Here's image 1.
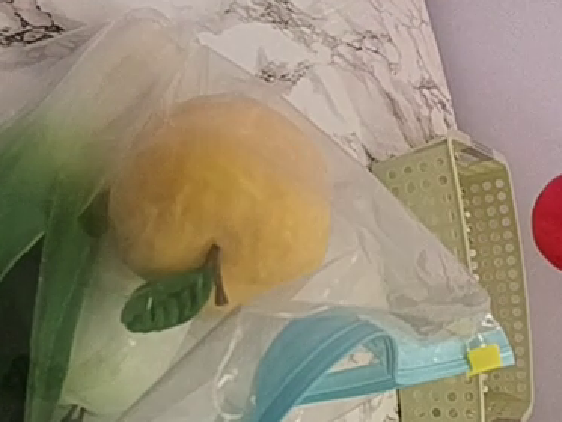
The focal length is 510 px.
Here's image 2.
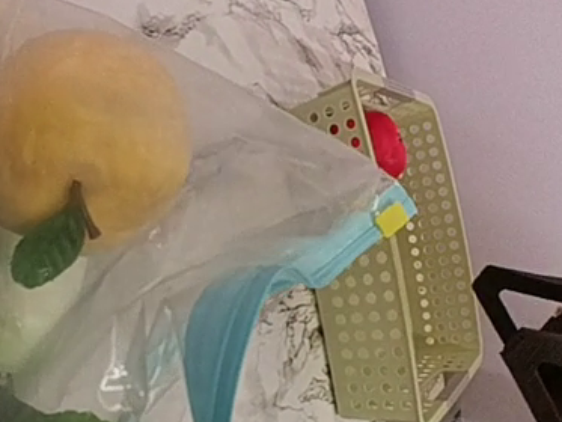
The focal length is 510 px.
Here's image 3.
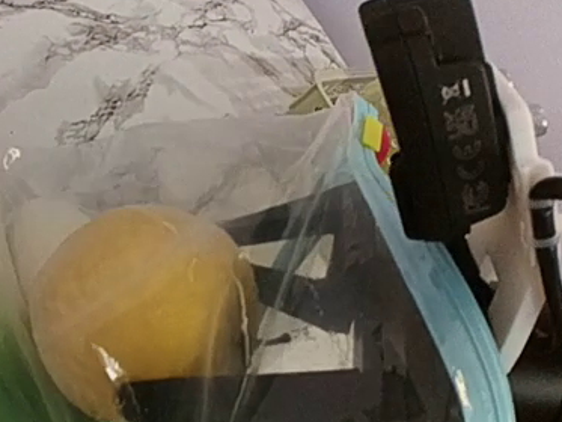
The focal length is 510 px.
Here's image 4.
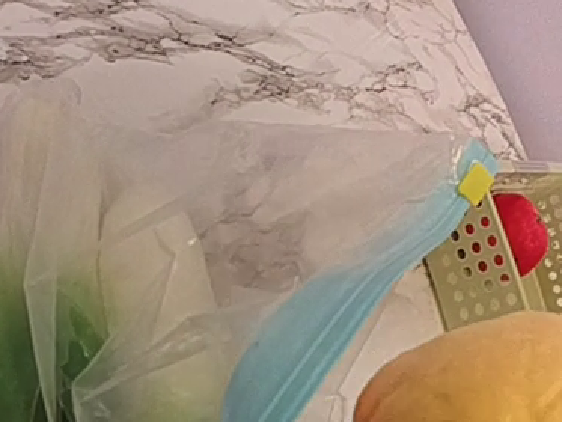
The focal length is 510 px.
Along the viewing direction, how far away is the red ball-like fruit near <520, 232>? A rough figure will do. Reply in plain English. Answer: The camera is separated from the red ball-like fruit near <520, 232> by 16 inches.
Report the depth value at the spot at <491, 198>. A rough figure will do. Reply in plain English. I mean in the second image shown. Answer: The z-distance from the camera to the spot at <491, 198> is 26 inches.
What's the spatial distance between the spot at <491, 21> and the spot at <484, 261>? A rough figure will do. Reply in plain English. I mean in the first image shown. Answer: As the crow flies, the spot at <491, 21> to the spot at <484, 261> is 15 inches.
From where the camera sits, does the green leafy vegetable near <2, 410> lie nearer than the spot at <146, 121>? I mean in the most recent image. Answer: yes
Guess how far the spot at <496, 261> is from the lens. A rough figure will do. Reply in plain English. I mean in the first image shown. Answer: The z-distance from the camera to the spot at <496, 261> is 22 inches.
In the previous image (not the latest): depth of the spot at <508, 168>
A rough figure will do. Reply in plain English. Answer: The range from the camera to the spot at <508, 168> is 4 inches.
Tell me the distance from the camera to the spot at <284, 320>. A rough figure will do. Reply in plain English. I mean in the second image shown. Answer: The estimated depth of the spot at <284, 320> from the camera is 15 inches.
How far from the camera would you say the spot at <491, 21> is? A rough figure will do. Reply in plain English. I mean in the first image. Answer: The camera is separated from the spot at <491, 21> by 28 inches.
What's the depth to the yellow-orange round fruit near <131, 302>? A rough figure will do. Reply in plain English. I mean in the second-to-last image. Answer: The depth at the yellow-orange round fruit near <131, 302> is 5 inches.
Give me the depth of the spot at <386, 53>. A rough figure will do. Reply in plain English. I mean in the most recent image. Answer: Looking through the camera, the spot at <386, 53> is about 20 inches away.
